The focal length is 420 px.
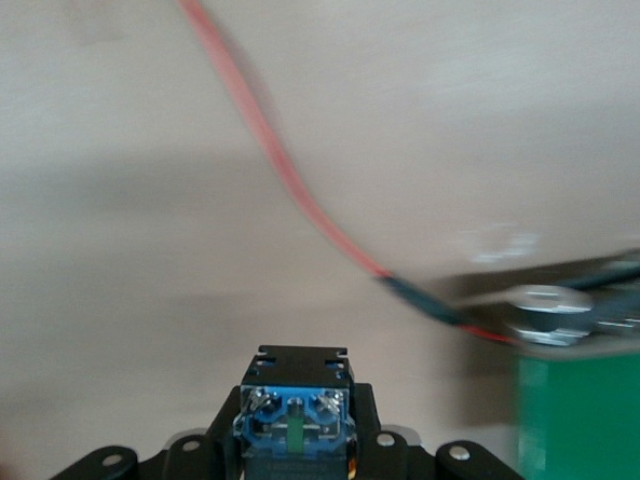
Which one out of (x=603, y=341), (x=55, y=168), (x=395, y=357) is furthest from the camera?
(x=395, y=357)

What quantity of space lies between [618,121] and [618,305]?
106 millimetres

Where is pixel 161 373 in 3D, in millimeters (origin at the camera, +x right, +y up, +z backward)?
(-100, -85, -263)

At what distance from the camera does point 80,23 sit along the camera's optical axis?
0.206 m

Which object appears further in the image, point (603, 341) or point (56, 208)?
point (56, 208)

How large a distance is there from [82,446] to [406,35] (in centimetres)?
32.1

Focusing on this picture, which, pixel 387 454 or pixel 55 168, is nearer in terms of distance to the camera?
pixel 387 454

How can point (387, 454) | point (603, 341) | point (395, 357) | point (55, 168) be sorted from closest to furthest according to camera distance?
1. point (387, 454)
2. point (603, 341)
3. point (55, 168)
4. point (395, 357)

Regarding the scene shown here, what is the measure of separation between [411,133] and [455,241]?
6.9cm

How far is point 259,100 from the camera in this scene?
219mm

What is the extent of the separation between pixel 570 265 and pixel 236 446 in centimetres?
22.4

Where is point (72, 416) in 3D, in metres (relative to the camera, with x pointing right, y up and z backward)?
(-0.160, -0.115, -0.269)

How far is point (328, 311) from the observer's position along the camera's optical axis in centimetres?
25.5

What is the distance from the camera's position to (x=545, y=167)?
9.27 inches

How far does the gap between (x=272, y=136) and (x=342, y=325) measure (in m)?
0.120

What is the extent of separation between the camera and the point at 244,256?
0.243 meters

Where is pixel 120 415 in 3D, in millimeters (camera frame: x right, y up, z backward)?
(-130, -115, -271)

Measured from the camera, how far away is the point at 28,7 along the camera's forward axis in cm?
20.3

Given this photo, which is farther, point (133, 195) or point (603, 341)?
point (133, 195)

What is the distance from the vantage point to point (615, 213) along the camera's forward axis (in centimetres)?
24.5

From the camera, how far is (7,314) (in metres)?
0.247

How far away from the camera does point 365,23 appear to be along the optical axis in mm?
211

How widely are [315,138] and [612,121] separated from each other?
0.544 feet
